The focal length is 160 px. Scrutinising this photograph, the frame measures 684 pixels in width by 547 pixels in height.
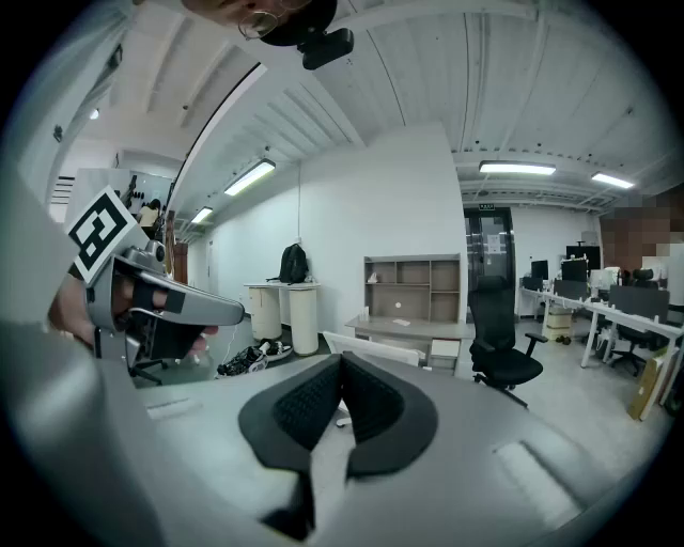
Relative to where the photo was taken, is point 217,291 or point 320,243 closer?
point 320,243

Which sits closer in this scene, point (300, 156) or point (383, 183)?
point (383, 183)

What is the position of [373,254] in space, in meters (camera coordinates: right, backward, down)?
(0.333, -1.680, -0.195)

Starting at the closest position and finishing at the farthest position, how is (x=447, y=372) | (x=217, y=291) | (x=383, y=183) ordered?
1. (x=447, y=372)
2. (x=383, y=183)
3. (x=217, y=291)

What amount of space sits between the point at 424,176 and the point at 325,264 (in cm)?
147.9

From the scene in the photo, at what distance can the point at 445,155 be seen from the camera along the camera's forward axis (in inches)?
50.38

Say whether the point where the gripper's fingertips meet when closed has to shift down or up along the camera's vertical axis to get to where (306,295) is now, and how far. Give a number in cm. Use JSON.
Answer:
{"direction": "down", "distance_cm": 17.2}

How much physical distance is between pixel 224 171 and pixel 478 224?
527.1cm

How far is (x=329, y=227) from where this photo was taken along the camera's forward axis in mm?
1928

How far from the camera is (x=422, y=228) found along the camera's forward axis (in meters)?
1.44

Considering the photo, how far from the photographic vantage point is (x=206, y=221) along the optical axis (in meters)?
3.65

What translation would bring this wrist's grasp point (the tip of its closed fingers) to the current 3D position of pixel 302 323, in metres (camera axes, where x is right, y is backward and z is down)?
(-0.394, -1.488, 0.461)

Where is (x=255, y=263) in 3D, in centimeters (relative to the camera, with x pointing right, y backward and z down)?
(-152.9, -266.8, -17.6)

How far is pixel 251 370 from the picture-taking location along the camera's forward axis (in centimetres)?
111.4

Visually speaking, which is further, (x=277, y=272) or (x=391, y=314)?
(x=277, y=272)

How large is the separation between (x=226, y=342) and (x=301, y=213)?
2014mm

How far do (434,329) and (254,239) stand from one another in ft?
9.74

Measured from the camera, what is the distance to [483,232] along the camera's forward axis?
118.69 inches

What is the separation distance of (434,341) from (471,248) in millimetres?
3341

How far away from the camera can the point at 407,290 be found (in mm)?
1519

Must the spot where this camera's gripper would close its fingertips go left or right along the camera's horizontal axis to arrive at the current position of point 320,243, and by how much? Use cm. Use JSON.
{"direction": "left", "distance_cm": 27.0}

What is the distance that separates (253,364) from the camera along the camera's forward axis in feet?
3.79

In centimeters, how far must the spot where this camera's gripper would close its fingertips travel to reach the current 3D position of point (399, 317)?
154.6

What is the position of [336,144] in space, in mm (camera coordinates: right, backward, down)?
(-81, -1875, -1768)

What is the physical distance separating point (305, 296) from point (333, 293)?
0.42 meters

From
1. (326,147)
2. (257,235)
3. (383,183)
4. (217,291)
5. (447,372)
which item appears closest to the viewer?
(447,372)

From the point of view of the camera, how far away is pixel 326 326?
1.98 meters
